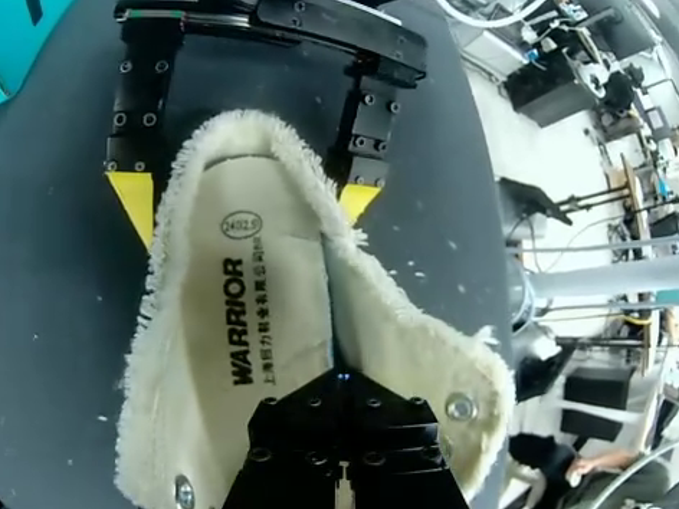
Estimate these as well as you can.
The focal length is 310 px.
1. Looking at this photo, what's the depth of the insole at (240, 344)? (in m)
0.112 metres.
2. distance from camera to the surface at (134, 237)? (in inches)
4.9 inches.
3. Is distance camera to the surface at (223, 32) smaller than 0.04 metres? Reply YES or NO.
NO.
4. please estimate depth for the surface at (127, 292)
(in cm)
11.8 centimetres.
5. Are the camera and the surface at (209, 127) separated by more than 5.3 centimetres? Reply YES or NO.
YES.
